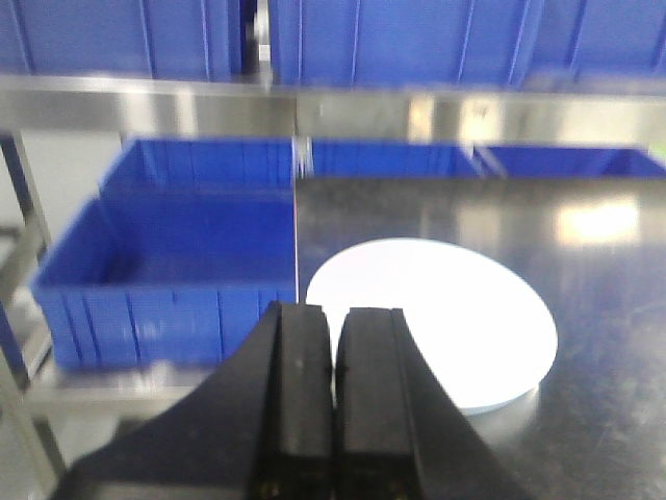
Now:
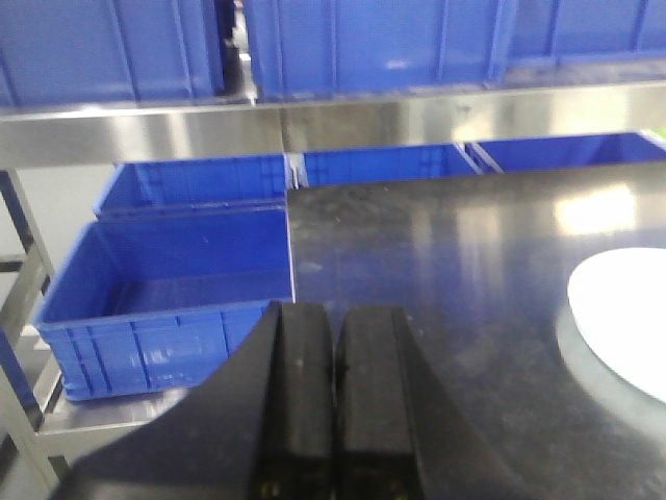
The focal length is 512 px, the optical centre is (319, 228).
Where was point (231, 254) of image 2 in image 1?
[231, 238]
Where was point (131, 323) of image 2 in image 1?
[126, 295]
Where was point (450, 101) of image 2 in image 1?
[468, 100]
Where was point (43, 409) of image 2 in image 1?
[30, 372]
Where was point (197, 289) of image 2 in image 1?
[194, 269]
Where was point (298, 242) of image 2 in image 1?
[304, 228]
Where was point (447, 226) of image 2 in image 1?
[455, 225]
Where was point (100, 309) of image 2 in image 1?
[96, 280]
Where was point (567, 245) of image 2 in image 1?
[574, 253]
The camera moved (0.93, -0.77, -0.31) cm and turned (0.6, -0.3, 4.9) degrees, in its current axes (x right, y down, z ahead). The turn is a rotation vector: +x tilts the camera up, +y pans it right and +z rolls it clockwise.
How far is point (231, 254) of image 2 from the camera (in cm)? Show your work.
Match in image 1: (231, 238)
Lens distortion: small
Corrected for the turn = (231, 238) rotated by (-0.6, 0.3, -4.9) degrees = (235, 251)
Parallax in x = 235 − 231 = 4 px, too small to triangulate
Estimated depth ≈ 112.5 cm
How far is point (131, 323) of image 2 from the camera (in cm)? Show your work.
Match in image 1: (126, 295)
Lens distortion: small
Corrected for the turn = (126, 295) rotated by (-0.6, 0.3, -4.9) degrees = (135, 316)
Parallax in y = 316 − 323 = -7 px, too small to triangulate
Estimated depth ≈ 80.0 cm
